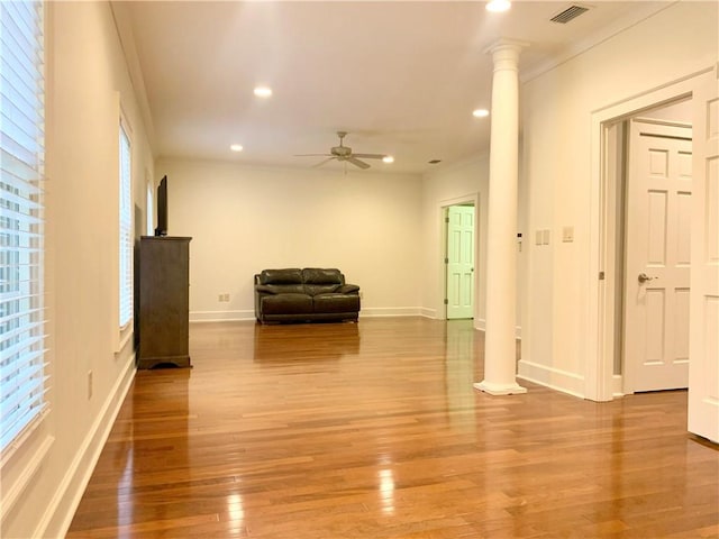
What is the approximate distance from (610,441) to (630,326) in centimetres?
132

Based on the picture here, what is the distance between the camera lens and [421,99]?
5145 mm

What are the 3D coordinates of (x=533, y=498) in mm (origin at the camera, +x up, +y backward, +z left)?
(-949, -2129, -721)

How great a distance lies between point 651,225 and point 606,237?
1.74 feet

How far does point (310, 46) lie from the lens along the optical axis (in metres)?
3.91

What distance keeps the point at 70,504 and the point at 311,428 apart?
1.36m

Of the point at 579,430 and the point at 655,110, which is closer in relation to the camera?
the point at 579,430

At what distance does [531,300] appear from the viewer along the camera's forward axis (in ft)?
14.0

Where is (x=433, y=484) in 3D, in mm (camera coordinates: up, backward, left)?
(-941, -2242, -322)

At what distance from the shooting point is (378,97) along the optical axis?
5086 mm

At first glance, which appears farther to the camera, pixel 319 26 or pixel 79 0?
pixel 319 26

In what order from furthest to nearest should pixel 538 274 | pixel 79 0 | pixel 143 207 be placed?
pixel 143 207
pixel 538 274
pixel 79 0

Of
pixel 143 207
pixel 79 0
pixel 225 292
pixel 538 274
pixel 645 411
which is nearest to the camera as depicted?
pixel 79 0

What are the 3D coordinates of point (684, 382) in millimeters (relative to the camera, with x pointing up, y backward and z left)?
(-894, -4059, -2574)

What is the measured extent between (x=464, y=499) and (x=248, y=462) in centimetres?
104

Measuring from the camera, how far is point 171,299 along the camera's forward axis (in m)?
4.64

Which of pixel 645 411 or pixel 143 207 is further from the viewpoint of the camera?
pixel 143 207

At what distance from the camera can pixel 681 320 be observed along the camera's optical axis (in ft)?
13.3

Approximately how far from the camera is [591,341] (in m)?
3.70

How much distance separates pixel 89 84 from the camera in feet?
8.17

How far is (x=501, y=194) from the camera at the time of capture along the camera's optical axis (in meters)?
3.88

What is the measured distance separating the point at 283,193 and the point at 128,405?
5.87 metres

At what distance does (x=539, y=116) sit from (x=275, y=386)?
307cm
